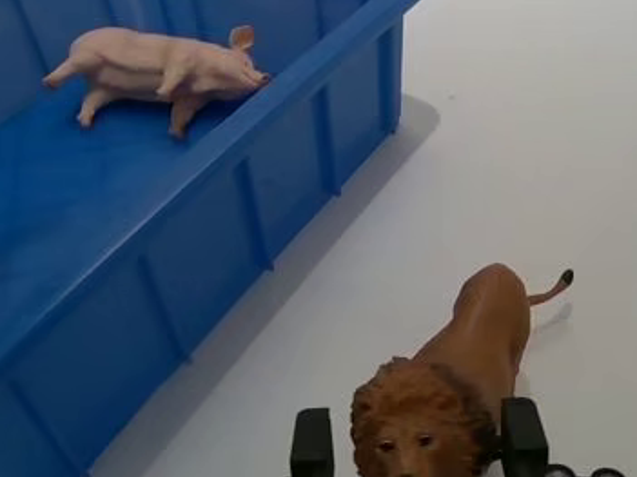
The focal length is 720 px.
(1) Give a pixel on a brown lion doll, and its distance along the optical axis in centimeters.
Solution: (463,347), 18.1 centimetres
(2) From the camera's viewpoint, is the point at (481,24) closer in than the point at (438,341)?
Solution: no
(3) I'd like the distance from the camera to the point at (300,329). In centimeters, please.
Solution: 25.1
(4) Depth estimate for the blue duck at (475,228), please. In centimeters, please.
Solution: blue duck not found
(5) Point to the pale pink pig doll, then give the depth in centimeters.
Solution: (164,68), 32.6 centimetres
